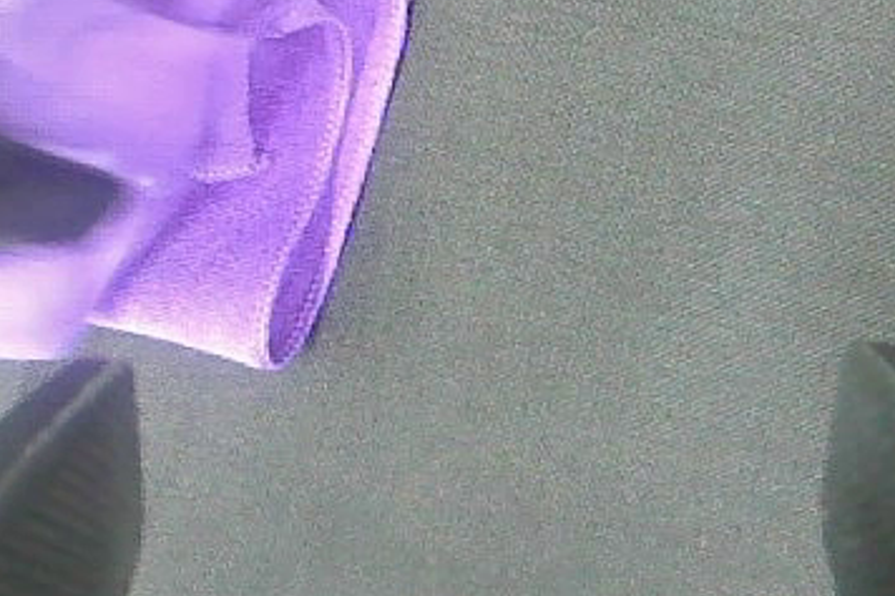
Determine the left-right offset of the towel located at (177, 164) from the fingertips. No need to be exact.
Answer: Left: 83 millimetres.
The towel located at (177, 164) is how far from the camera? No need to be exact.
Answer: ~372 millimetres.
